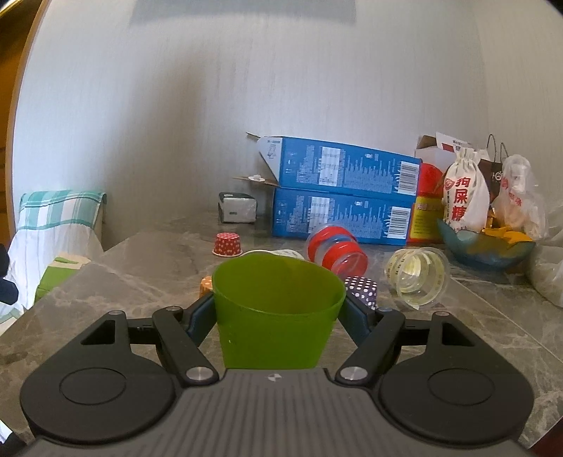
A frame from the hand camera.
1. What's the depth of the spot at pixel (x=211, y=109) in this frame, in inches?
Close to 28.4 inches.
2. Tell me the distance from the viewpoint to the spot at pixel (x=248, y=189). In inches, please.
Maybe 30.7 inches.
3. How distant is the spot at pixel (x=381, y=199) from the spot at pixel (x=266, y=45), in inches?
About 23.7 inches, straight-line.
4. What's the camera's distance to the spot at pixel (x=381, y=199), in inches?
Close to 21.0 inches.
